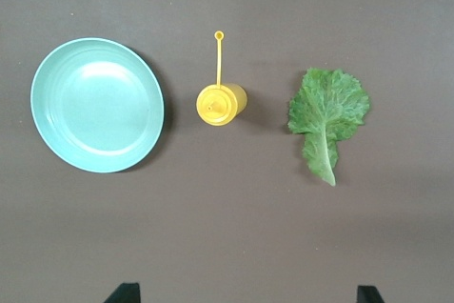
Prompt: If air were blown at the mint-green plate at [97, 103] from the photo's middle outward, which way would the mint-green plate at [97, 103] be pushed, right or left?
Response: left

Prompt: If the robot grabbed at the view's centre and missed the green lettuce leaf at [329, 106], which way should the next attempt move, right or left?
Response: right

